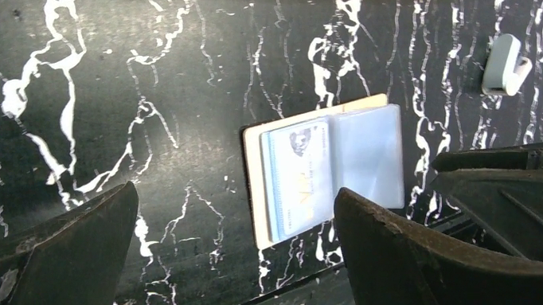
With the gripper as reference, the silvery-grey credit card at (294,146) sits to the right.
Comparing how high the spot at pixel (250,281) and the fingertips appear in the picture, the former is lower.
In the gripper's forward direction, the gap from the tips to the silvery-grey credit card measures 10 cm.
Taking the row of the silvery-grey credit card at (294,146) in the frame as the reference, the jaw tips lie below it.
